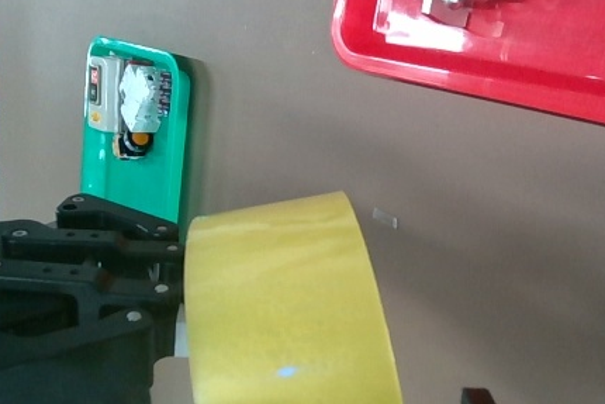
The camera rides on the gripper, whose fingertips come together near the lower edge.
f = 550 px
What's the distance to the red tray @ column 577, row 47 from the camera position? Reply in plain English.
The distance between the lens and the red tray @ column 577, row 47 is 13.6 inches.
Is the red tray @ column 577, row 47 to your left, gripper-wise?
no
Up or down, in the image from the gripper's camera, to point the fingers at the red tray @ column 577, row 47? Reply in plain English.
For pointing at the red tray @ column 577, row 47, the required shift in the wrist image is up.
